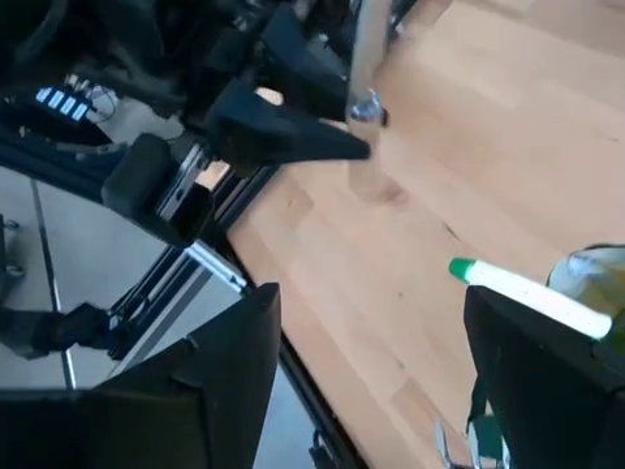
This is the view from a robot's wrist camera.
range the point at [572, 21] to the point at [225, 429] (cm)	54.8
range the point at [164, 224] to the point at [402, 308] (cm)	31.4
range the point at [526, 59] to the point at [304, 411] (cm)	47.8
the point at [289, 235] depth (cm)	60.1
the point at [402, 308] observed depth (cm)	45.9
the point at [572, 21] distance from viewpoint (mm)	443
